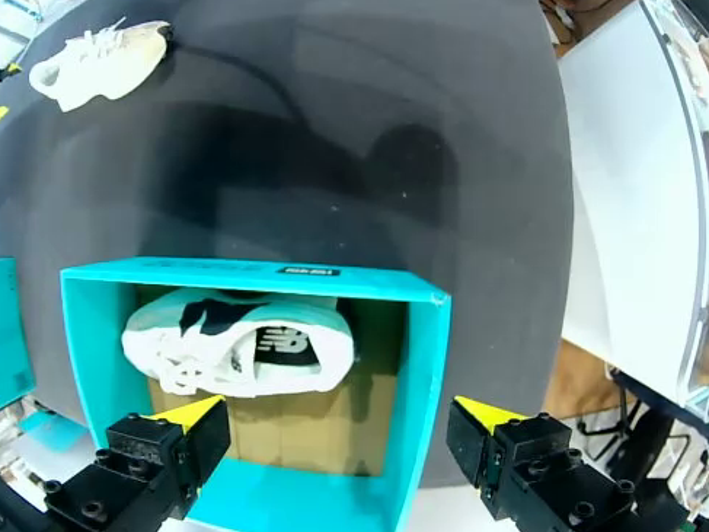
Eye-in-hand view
Camera-to-surface at column 140, row 454 range in m? No need to be exact. Digits only. -> 0.06
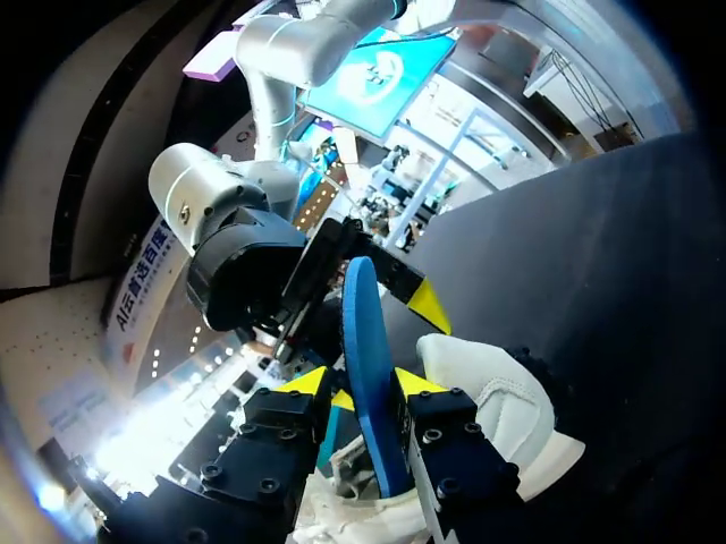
Camera-to-insole at column 365, row 374 range in m? No need to be exact. Digits only. -> 0.09
